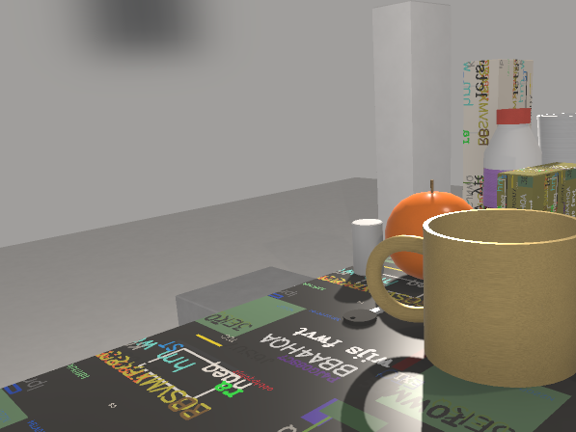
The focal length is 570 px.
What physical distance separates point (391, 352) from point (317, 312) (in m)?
0.084

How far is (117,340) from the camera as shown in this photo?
8.115 feet

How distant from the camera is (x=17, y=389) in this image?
32.9cm

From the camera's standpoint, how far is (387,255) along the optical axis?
34.1cm

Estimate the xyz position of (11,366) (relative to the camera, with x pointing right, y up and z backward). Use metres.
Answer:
(-1.092, -0.598, -2.296)

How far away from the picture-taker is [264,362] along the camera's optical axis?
338mm

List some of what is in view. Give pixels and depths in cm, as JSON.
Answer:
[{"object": "mug", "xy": [497, 293], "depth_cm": 27.9}, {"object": "cylinder", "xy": [365, 242], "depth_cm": 47.8}, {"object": "key", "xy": [362, 316], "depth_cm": 38.7}]

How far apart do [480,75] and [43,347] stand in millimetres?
2364

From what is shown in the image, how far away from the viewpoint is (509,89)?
575mm

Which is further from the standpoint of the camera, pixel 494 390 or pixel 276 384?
pixel 276 384

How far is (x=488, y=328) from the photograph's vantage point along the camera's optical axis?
284mm

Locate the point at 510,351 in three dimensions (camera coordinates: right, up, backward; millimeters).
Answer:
(114, -69, -282)

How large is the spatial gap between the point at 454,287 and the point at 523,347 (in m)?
0.045

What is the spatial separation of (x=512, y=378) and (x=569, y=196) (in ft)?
0.624

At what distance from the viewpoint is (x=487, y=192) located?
1.735ft

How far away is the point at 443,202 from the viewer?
0.438 meters
